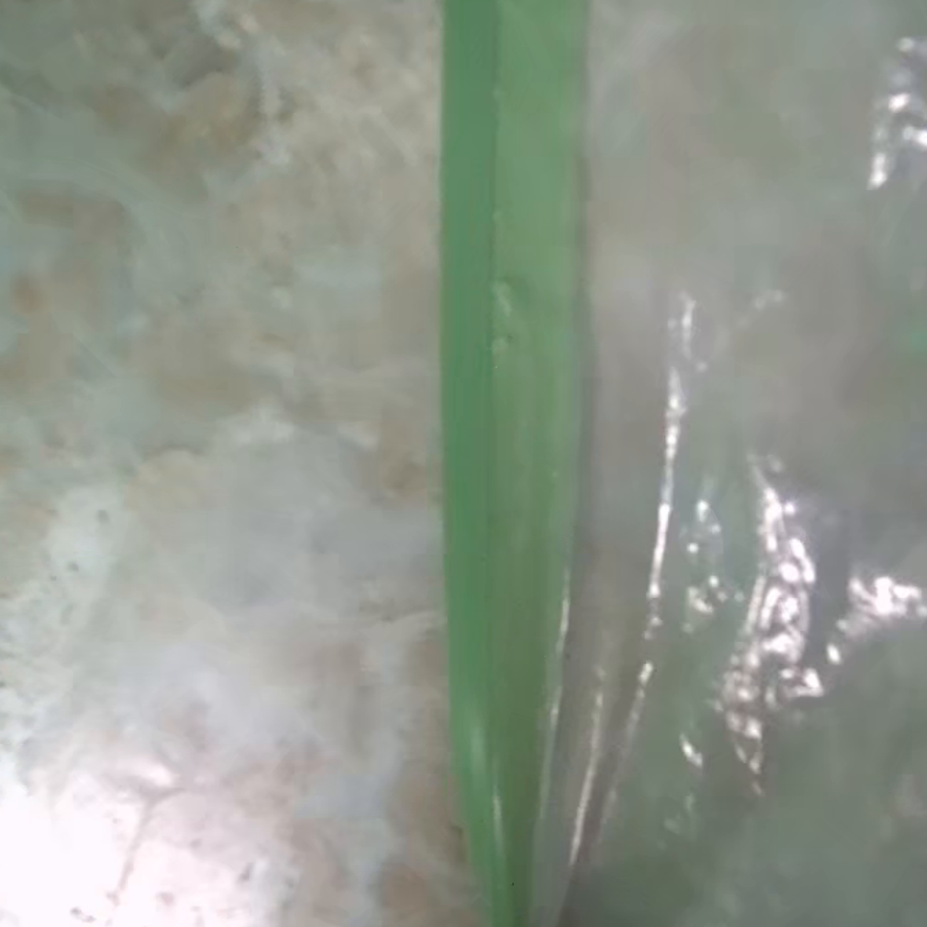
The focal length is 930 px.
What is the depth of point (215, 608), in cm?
9.5
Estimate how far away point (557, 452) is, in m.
0.10
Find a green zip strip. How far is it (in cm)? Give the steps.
Pixel: (529, 254)
Opposite edges: (443, 331), (579, 333)
Apparent size = √((579 - 443)² + (333 - 331)²) = 136 px
Real size ≈ 1.4 cm
Depth = focal length · real size / apparent size = 930 · 1.4 / 136 = 9.6 cm
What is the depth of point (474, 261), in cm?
9.4
